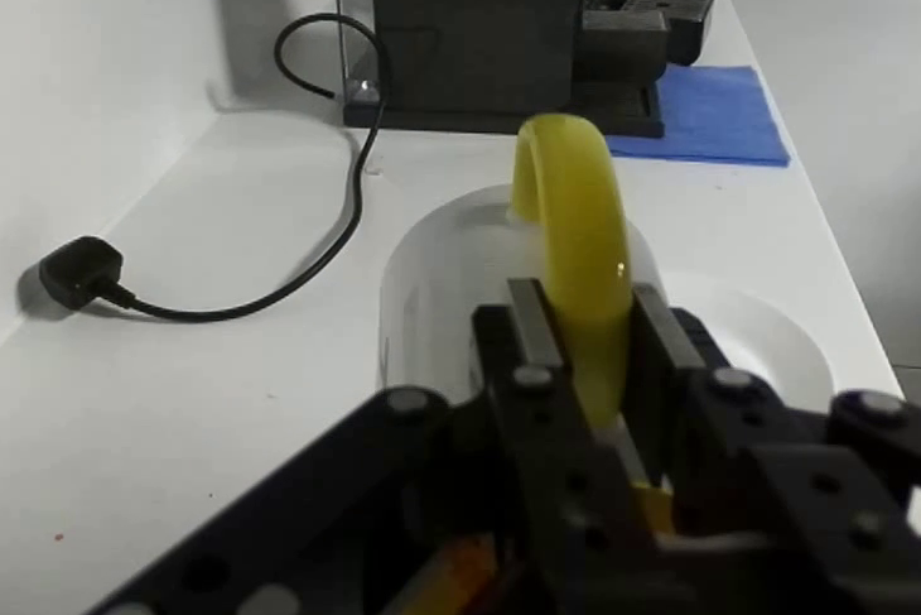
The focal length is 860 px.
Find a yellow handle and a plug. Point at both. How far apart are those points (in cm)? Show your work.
Yellow handle: at (567, 193), depth ≈ 15.9 cm
Plug: at (78, 272), depth ≈ 58.5 cm
Offset in the image plane ≈ 25.6 cm
Depth offset = 58.5 - 15.9 = 42.6 cm
Total distance = √(offset in the image plane² + depth offset²) = √(25.6² + 42.6²) = 49.7 cm
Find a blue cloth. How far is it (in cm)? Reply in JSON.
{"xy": [712, 95], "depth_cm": 90.3}
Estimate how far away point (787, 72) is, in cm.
143.9
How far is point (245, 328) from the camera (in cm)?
58.7
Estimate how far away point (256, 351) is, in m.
0.568
